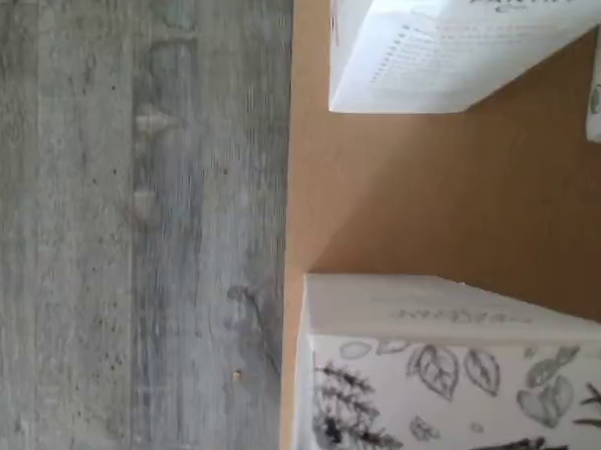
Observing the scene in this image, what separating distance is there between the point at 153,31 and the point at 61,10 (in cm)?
5.4

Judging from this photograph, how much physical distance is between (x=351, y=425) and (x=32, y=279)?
301mm

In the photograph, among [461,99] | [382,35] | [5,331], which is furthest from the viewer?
[5,331]

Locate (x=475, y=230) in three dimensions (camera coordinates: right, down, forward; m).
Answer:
(0.087, 0.003, 0.293)

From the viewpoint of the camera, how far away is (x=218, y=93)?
36.2 centimetres

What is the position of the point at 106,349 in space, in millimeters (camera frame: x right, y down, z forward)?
(-116, 75, 361)

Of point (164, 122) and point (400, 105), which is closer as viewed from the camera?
point (400, 105)

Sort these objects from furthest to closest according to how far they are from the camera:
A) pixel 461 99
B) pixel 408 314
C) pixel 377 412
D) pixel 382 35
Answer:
pixel 461 99
pixel 382 35
pixel 408 314
pixel 377 412

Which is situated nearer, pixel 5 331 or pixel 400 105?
pixel 400 105

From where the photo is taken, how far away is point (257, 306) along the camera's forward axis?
1.198 ft

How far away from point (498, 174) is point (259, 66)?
157 mm

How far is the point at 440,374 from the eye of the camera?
4.26 inches

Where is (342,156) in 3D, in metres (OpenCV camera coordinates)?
(0.021, -0.034, 0.294)

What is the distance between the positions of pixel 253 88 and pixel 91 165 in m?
0.11

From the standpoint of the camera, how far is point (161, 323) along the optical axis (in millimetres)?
363

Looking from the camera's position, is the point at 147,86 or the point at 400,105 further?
the point at 147,86

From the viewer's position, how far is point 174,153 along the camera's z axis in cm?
36.1

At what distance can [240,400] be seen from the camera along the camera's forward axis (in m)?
0.37

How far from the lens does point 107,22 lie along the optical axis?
1.176 feet

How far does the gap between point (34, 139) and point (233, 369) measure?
0.18 m

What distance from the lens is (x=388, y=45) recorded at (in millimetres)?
181

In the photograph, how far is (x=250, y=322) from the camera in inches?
14.38

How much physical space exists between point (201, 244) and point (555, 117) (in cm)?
20.8
